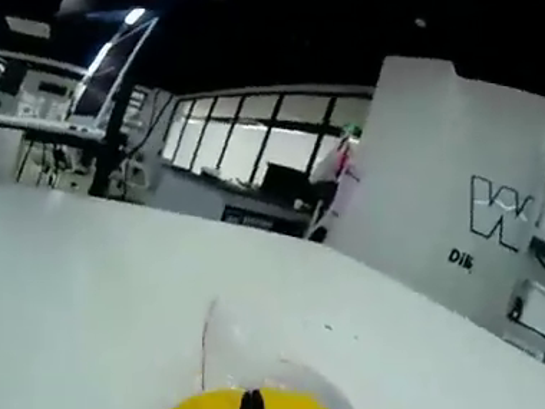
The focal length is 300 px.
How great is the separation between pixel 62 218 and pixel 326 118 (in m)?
4.031

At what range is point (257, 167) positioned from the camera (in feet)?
15.355

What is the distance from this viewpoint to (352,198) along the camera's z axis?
279.2 cm

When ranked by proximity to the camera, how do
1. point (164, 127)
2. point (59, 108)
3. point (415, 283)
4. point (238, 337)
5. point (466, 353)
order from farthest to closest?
point (164, 127) > point (59, 108) > point (415, 283) > point (466, 353) > point (238, 337)

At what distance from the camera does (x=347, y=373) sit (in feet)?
0.772

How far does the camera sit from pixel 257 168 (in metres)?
4.674

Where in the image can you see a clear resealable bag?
(261, 362)

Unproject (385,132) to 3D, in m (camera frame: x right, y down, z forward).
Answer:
(1.075, -0.706, 2.707)

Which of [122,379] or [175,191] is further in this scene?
[175,191]

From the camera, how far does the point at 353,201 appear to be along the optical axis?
2767 millimetres

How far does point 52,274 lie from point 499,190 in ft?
9.149

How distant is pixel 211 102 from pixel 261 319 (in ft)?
19.449

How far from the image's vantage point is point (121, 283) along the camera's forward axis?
25.4cm

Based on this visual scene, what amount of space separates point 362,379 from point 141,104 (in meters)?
5.905

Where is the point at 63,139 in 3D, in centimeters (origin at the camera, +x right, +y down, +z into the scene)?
(-40.2, -14.4, 48.4)

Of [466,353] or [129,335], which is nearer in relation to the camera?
[129,335]

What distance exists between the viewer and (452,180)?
229.4 centimetres

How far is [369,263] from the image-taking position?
2589 mm
